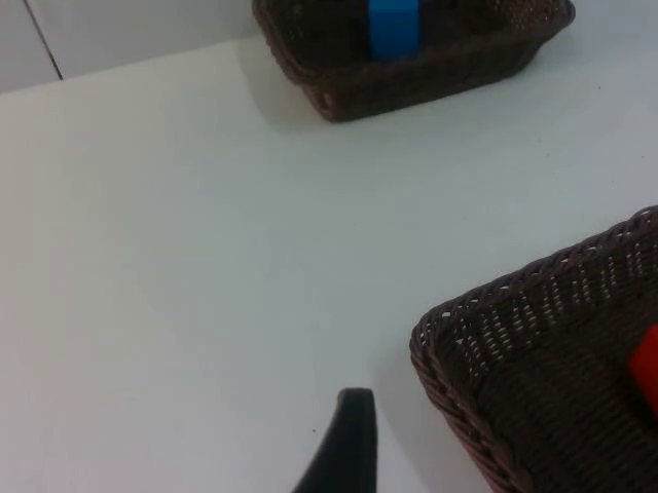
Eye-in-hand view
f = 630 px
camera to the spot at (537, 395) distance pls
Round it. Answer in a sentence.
The range from the camera to the spot at (537, 395) is 17 in.
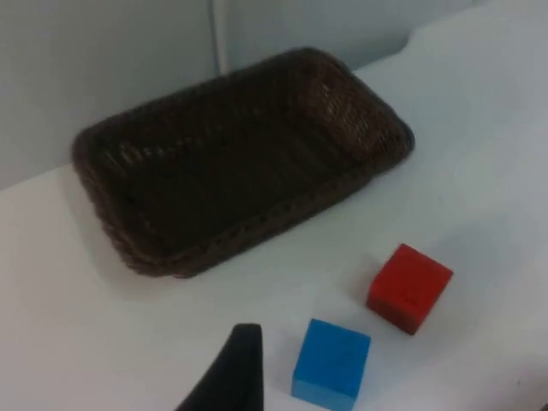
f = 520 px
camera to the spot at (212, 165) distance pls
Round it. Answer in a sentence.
The range from the camera to the spot at (212, 165) is 22 in.
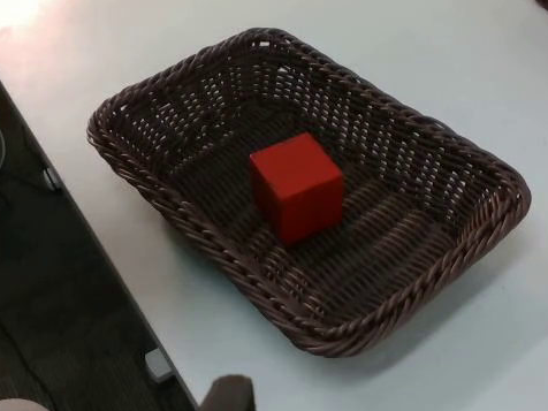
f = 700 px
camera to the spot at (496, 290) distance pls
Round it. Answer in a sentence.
The range from the camera to the spot at (496, 290) is 19 in.
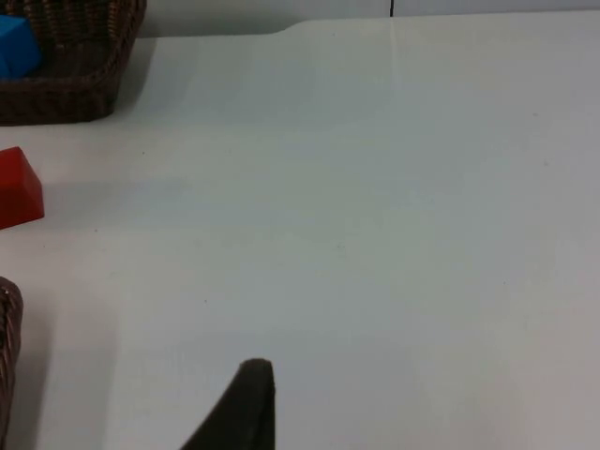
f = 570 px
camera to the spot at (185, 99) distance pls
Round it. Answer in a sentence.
The range from the camera to the spot at (185, 99) is 25 in.
